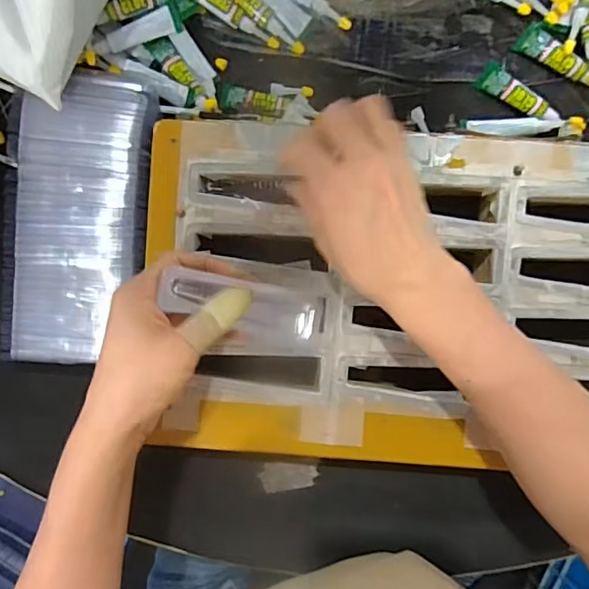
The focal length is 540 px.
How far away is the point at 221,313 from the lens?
0.993ft

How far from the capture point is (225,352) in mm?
366

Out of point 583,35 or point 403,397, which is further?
point 583,35

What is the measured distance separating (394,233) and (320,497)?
0.215m

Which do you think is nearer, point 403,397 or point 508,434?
point 508,434

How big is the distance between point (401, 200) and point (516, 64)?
0.589 feet

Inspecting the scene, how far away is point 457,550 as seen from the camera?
0.416 meters

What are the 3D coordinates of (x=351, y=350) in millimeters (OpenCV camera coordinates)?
(36, 40, 373)

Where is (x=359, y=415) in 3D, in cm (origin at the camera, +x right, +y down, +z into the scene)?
(4.2, 8.5, 37.2)

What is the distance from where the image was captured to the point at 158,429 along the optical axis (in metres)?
0.357

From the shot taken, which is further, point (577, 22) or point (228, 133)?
point (577, 22)

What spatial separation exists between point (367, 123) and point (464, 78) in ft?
0.457

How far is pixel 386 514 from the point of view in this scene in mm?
415

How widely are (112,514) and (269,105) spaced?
0.295 metres

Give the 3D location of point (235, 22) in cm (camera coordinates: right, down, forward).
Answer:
(-4.5, -19.3, 39.4)

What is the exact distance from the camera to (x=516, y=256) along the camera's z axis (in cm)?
38.3

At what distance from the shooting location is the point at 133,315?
0.293 meters

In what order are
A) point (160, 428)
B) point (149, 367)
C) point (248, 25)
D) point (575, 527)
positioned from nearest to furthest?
point (149, 367), point (575, 527), point (160, 428), point (248, 25)

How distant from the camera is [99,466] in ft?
0.905

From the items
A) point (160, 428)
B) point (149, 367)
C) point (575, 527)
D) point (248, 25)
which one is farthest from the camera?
point (248, 25)

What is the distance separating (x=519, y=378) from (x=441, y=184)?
0.141 meters

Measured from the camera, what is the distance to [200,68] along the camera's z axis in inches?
15.56

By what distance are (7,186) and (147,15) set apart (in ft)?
0.507
